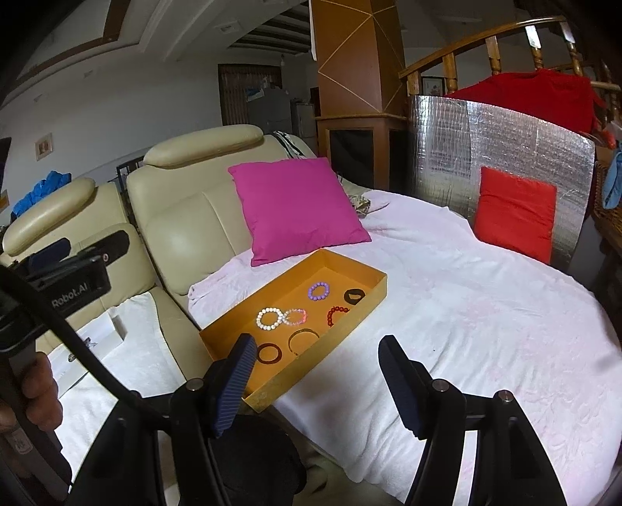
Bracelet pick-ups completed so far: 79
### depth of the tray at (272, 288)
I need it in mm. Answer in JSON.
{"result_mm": 532}

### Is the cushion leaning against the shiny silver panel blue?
No, it's red.

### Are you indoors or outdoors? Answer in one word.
Indoors

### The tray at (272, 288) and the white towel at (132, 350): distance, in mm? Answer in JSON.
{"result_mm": 376}

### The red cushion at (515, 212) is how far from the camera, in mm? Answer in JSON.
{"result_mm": 719}

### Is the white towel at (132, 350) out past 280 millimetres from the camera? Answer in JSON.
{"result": true}

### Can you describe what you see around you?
I see an indoor seating area with cream padded seats and a large surface covered in a pale cloth. An open yellowish box holding several bracelets sits in the middle, with a bright pink cushion behind it and a red one to the right. My dark grippers are in the foreground, and a curved wooden railing is in the background.

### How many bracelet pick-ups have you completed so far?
79 pick-ups

